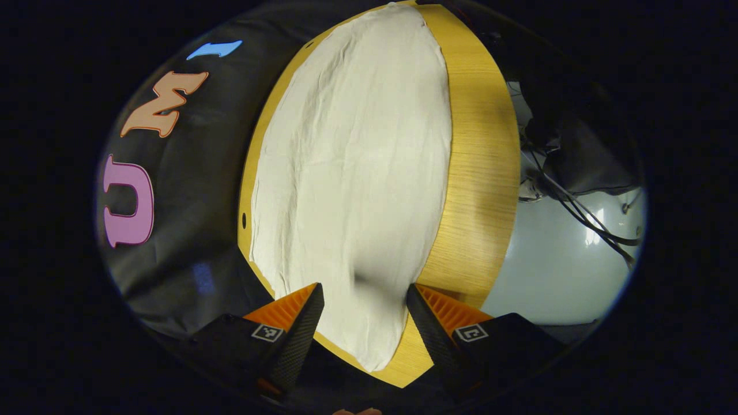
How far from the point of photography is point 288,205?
264mm

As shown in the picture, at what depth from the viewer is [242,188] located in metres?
0.543

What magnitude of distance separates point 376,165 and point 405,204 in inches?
2.00

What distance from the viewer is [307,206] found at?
0.753 ft

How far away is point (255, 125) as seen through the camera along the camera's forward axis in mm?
546

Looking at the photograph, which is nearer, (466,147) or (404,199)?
(466,147)

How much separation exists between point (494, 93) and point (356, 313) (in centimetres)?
27.0

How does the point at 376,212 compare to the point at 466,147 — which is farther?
the point at 376,212

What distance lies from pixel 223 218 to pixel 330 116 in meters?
0.597

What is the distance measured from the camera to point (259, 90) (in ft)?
1.574

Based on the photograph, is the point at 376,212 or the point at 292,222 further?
the point at 292,222

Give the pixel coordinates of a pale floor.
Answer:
(554, 265)

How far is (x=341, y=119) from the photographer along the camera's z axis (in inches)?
7.73

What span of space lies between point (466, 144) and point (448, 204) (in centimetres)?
5.2

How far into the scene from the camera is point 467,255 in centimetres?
11.2

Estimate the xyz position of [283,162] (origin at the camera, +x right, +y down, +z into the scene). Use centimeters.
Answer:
(-14.7, -9.6, 28.5)

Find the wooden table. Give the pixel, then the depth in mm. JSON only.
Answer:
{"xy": [481, 172], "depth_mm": 106}

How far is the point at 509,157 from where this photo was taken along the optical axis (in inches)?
3.59

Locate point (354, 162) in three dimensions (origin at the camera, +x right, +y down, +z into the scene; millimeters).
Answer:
(-14, -56, 179)
